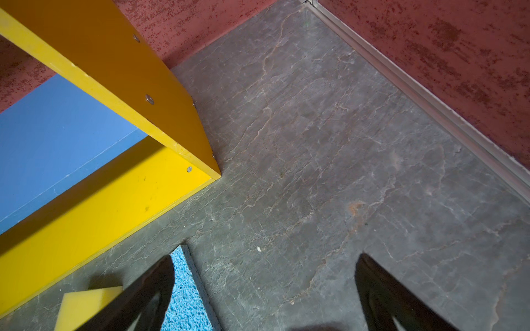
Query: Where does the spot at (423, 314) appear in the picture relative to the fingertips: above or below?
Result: The spot at (423, 314) appears below the fingertips in the picture.
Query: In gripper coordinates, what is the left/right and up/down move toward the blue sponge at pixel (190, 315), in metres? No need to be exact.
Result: The sideways and vertical offset from the gripper's axis to the blue sponge at pixel (190, 315) is 0.09 metres left and 0.16 metres down.
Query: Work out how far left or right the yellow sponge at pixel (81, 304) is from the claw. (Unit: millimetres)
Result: 242 millimetres left.
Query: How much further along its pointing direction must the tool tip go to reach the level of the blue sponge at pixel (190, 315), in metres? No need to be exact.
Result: Estimated 0.06 metres.
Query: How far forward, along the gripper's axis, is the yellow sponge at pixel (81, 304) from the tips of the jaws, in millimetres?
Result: The yellow sponge at pixel (81, 304) is 79 millimetres ahead.
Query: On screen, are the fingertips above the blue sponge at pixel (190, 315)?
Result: Yes.
